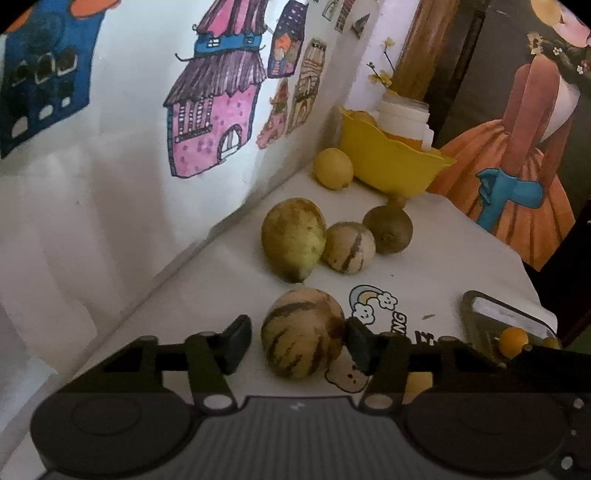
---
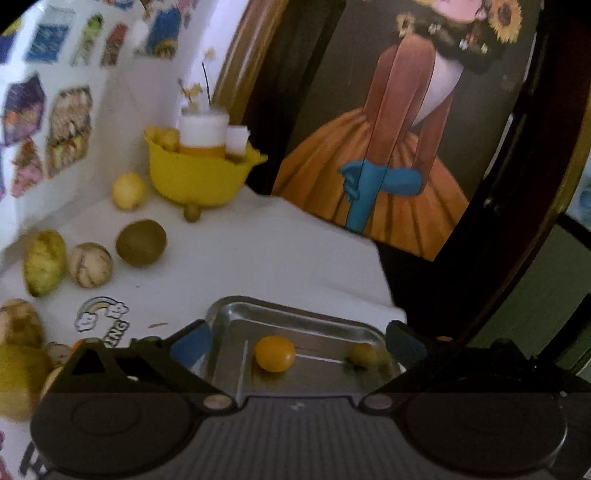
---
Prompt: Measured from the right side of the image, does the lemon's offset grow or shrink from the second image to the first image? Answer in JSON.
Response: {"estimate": "shrink"}

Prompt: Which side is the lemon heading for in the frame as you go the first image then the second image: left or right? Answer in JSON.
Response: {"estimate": "left"}

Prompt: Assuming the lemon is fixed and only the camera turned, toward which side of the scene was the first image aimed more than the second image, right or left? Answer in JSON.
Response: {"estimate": "left"}

